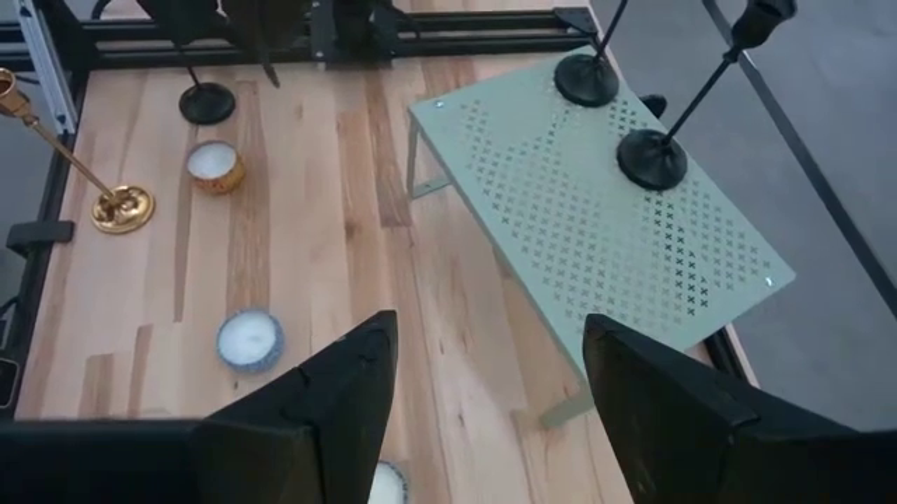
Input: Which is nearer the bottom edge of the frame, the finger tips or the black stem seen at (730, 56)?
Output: the finger tips
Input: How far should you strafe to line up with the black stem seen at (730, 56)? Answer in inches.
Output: 7.6 in to the right
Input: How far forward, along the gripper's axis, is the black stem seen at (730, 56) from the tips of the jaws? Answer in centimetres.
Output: 26.2 cm
